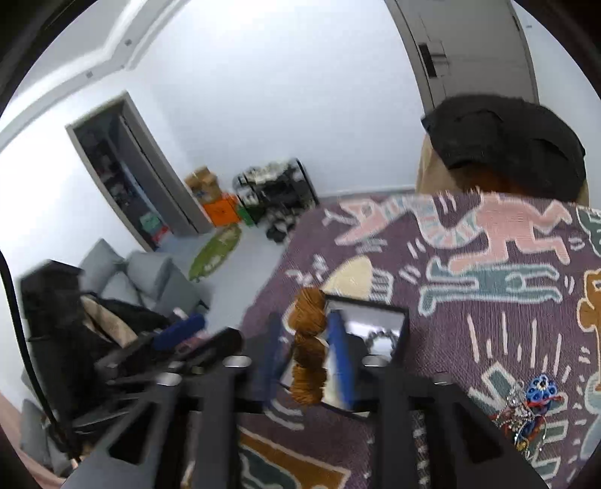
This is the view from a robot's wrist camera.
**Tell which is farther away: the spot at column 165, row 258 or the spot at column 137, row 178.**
The farther one is the spot at column 137, row 178.

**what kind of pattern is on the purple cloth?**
cartoonish figures and short dashes

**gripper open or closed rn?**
It's open, with a gap between the fingers.

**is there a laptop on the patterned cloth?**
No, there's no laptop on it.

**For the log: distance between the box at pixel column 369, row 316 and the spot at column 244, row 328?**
I get 0.19 m.

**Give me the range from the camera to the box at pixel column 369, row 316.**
Around 0.25 m.

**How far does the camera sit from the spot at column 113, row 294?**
Close to 1.22 m.

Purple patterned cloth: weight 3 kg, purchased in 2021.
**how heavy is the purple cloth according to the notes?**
3 kg

